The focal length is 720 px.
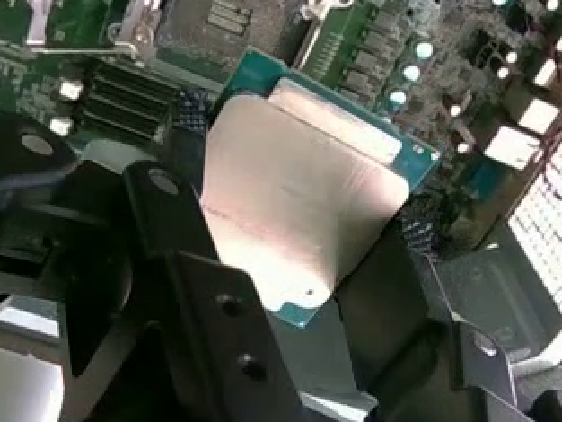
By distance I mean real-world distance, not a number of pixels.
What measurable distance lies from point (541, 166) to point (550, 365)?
10.7 centimetres

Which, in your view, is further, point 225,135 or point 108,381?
point 225,135

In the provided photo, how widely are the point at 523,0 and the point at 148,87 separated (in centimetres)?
18.3

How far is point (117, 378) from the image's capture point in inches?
3.55

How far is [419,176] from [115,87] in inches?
9.44

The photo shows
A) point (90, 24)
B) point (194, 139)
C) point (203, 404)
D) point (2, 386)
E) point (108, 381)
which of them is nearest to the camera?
point (203, 404)

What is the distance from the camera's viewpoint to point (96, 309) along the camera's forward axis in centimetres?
10.3

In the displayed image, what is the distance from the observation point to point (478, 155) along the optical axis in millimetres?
384

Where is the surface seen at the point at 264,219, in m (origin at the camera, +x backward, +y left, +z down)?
(-0.148, 0.003, 0.002)

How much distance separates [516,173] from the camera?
0.368 metres

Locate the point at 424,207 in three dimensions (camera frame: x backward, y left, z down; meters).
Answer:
(-0.401, -0.079, -0.002)

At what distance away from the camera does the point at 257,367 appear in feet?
0.261

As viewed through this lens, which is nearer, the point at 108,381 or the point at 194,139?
the point at 108,381

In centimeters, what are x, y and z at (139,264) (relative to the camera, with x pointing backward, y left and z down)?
(-9.4, 1.9, 0.7)

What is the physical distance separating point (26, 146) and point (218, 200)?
5.0 centimetres

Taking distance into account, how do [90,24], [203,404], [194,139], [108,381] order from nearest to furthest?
[203,404] → [108,381] → [194,139] → [90,24]

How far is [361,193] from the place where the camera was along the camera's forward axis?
0.479 ft

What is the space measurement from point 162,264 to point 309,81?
0.203 feet

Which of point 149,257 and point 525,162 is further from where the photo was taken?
point 525,162

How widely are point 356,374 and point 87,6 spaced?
0.842ft

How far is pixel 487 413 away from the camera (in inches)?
3.79

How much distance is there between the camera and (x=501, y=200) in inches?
14.69

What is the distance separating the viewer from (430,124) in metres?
0.376
